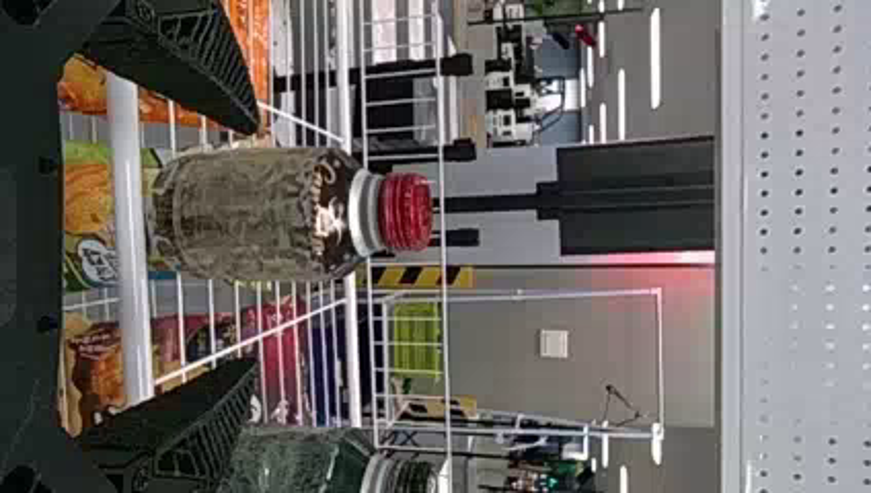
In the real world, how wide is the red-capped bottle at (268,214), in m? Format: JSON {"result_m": 0.060}
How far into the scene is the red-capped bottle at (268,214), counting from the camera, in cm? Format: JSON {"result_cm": 19.1}
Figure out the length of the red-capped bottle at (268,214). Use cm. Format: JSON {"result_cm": 13.1}
